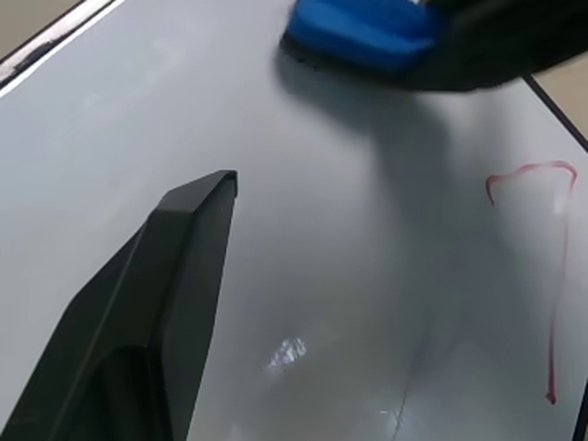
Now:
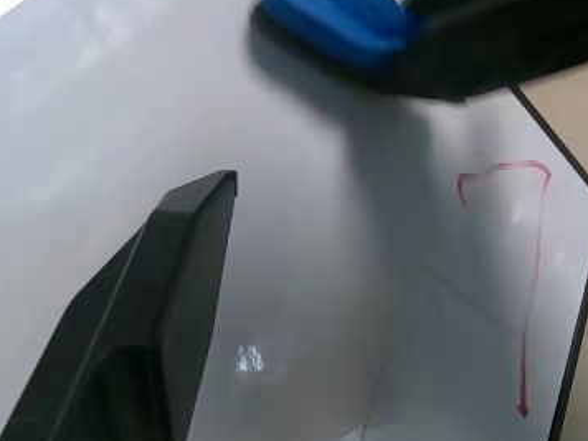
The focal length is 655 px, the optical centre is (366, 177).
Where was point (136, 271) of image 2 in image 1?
on the gripper
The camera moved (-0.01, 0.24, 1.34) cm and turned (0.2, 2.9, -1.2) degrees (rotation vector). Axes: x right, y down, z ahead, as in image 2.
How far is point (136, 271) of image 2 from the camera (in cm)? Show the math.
In image 1: it moves with the camera, so can't triangulate
Estimated depth ≈ 8.7 cm
